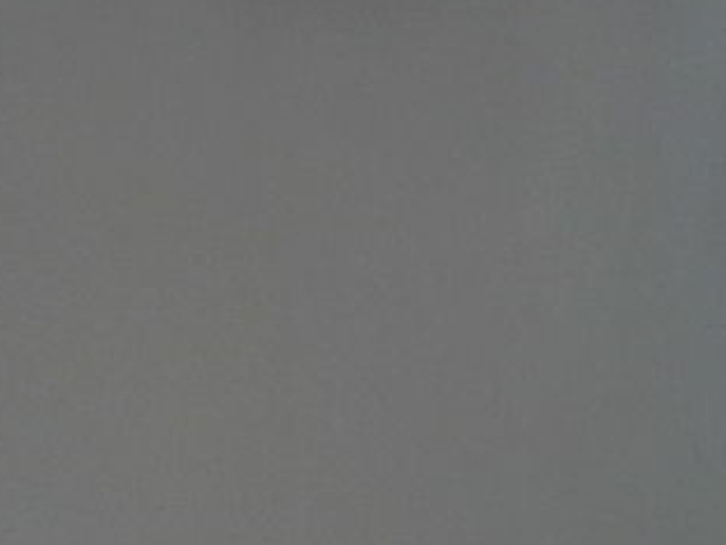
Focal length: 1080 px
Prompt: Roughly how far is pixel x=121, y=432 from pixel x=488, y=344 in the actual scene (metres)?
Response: 0.125 metres.

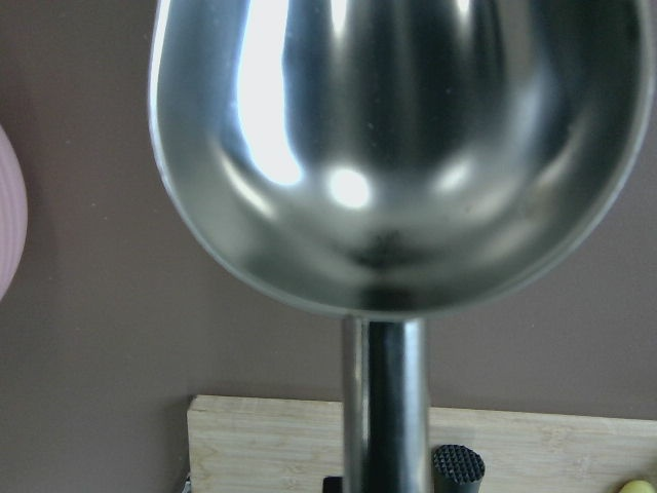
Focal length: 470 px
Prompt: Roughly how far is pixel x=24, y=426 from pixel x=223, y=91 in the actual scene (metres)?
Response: 0.354 metres.

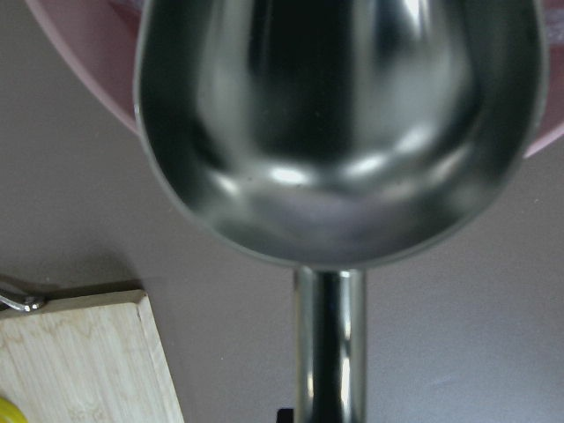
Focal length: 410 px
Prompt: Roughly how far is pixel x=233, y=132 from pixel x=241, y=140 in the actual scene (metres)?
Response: 0.003 metres.

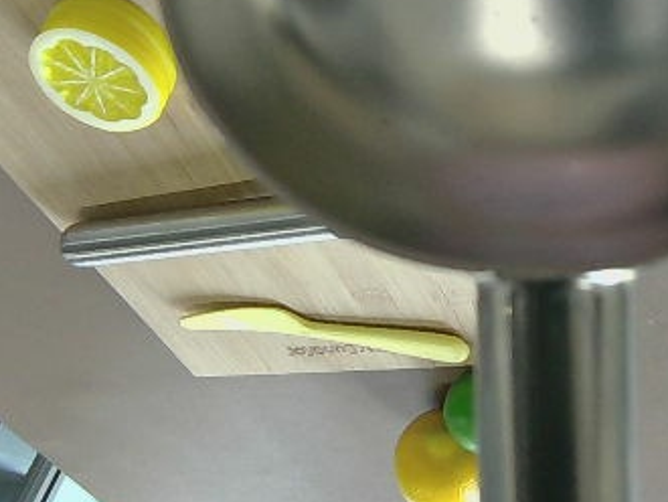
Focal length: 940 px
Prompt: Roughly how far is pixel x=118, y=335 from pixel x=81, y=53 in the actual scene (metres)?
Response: 0.291 metres.

